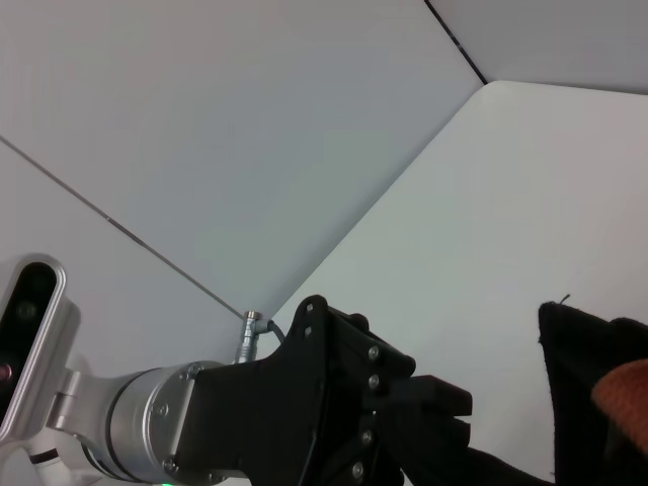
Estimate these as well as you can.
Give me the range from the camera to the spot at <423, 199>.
66.6 centimeters

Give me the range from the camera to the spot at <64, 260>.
62.5 centimeters

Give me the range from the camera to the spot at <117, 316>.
66.7 centimeters

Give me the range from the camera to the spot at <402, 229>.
65.6 centimeters

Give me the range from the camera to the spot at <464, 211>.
60.4 centimeters

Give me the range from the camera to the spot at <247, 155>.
66.6 centimeters

